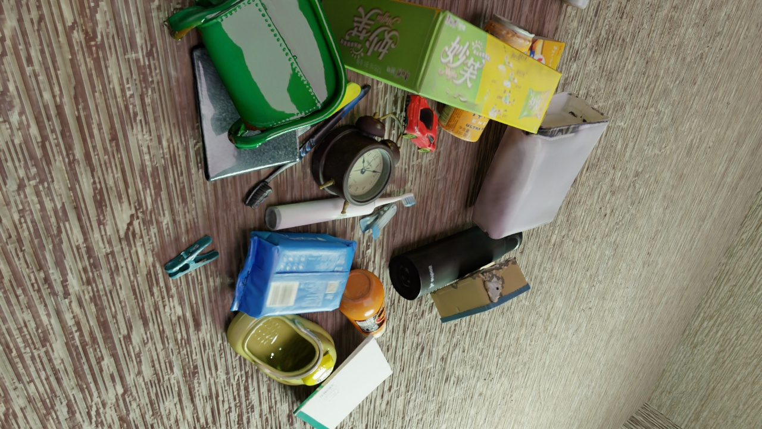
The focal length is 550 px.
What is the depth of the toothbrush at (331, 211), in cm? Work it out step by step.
Edges: (264, 220), (413, 195)
True size across the view ~ 18.3 cm
Apparent size = sqrt((413 - 264)**2 + (220 - 195)**2) = 151 px
Depth = focal length * true size / apparent size = 550 * 18.3 / 151 = 66.7 cm
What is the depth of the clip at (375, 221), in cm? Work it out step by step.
Edges: (396, 205), (372, 237)
True size across the view ~ 5.3 cm
Apparent size = sqrt((396 - 372)**2 + (237 - 205)**2) = 40 px
Depth = focal length * true size / apparent size = 550 * 5.3 / 40 = 72.9 cm
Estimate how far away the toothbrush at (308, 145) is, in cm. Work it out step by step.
Edges: (246, 205), (367, 84)
True size across the view ~ 18.3 cm
Apparent size = sqrt((367 - 246)**2 + (205 - 84)**2) = 171 px
Depth = focal length * true size / apparent size = 550 * 18.3 / 171 = 58.9 cm
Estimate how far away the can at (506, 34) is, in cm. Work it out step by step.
Edges: (514, 24), (456, 136)
True size across the view ~ 15.6 cm
Apparent size = sqrt((514 - 456)**2 + (136 - 24)**2) = 126 px
Depth = focal length * true size / apparent size = 550 * 15.6 / 126 = 68.1 cm
